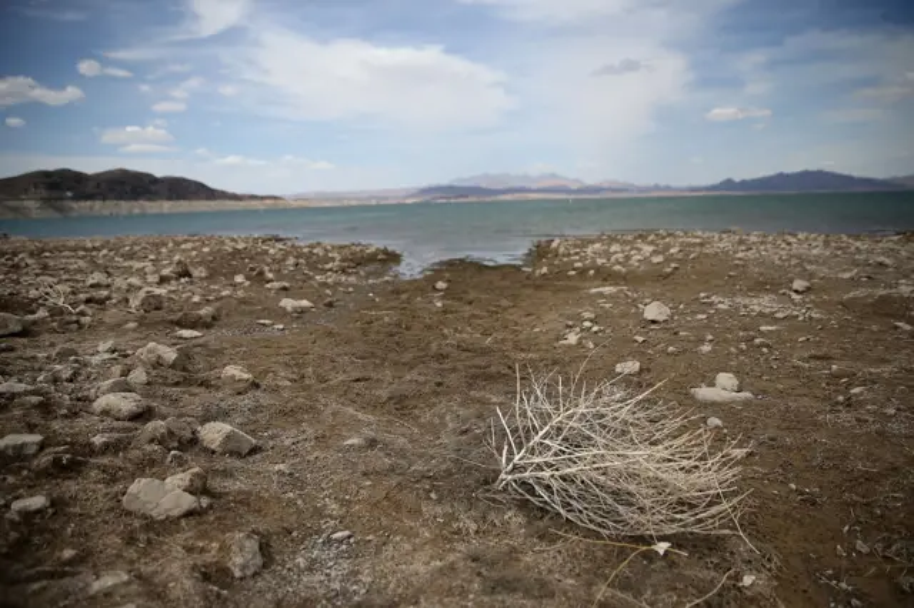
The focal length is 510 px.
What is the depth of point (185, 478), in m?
2.672
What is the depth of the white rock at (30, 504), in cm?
234.0
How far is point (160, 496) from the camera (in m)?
2.537
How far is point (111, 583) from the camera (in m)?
2.029
